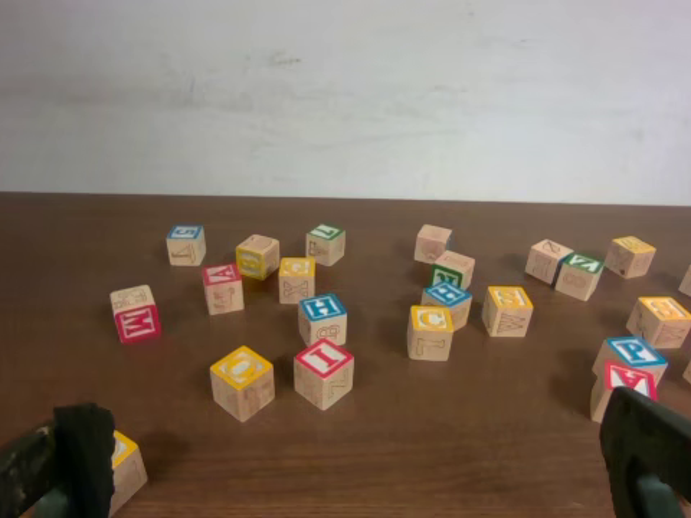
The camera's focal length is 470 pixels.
> Give the lateral move that would center the gripper on the block at x=242, y=371.
6.4 cm left.
> What advance is still needed to bring the fingertips level with the block at x=242, y=371?
About 16.9 cm.
